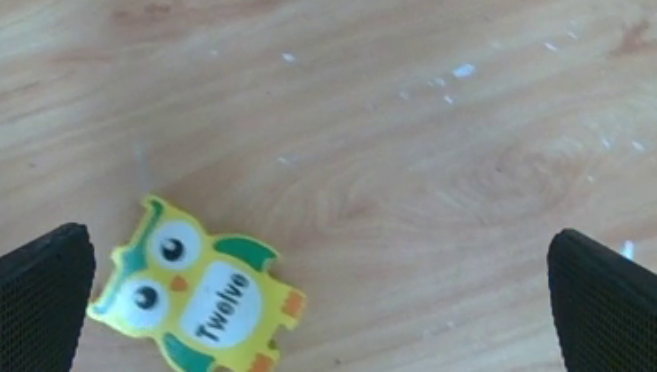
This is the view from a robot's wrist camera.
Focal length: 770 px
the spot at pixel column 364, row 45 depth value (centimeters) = 30.2
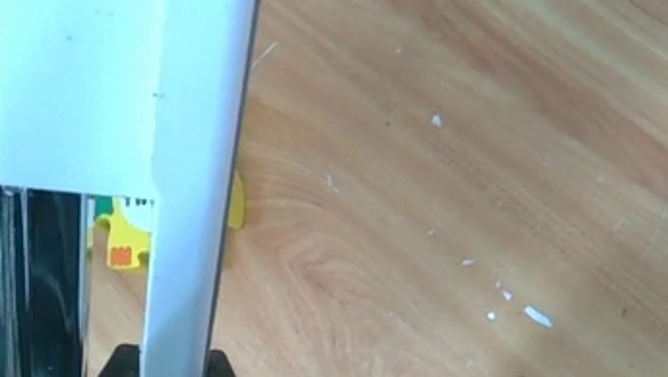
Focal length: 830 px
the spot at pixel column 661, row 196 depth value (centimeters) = 25.5
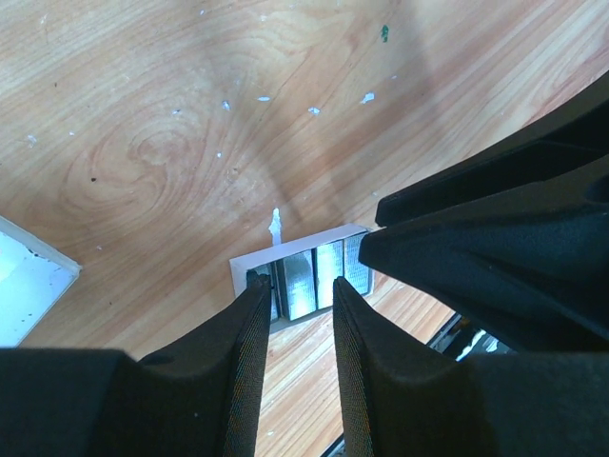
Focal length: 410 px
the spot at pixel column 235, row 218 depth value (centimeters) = 14.7
